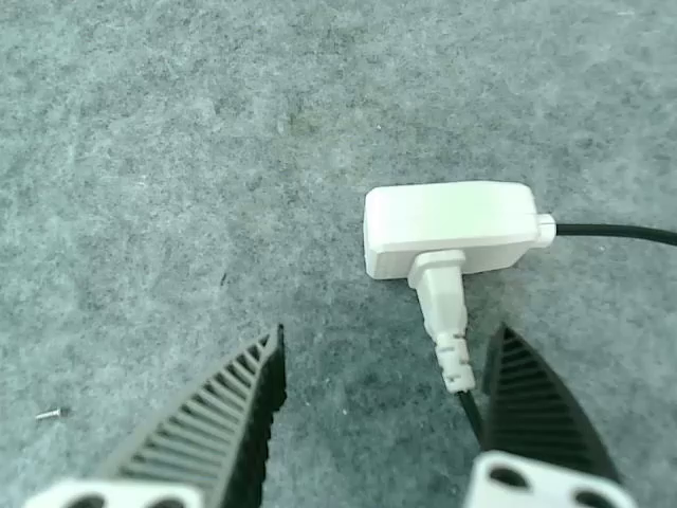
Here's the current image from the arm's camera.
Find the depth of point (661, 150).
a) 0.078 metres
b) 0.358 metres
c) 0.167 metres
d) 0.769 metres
c)
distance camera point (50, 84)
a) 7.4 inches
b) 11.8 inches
a)
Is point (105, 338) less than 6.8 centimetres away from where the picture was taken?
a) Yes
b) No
b)
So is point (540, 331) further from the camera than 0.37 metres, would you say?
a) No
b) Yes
a)
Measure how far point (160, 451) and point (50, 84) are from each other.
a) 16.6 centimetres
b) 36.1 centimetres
a)
